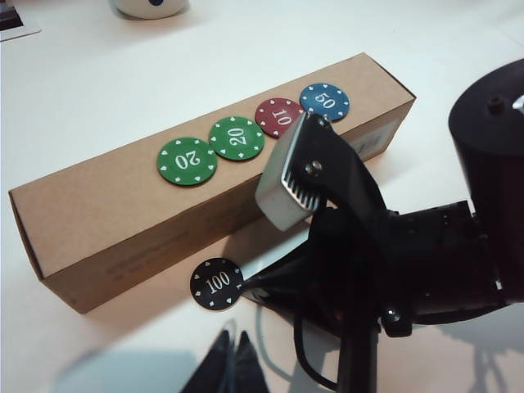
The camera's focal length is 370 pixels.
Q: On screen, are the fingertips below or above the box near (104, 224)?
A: below
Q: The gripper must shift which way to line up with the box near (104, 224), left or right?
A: left
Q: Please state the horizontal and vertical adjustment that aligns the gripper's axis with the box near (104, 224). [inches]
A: left 3.4 in, down 1.5 in
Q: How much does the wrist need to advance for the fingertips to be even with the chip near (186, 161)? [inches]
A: 6.1 in
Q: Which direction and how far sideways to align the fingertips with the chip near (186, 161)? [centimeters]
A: left 4.6 cm
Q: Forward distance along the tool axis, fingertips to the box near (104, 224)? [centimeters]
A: 11.5 cm
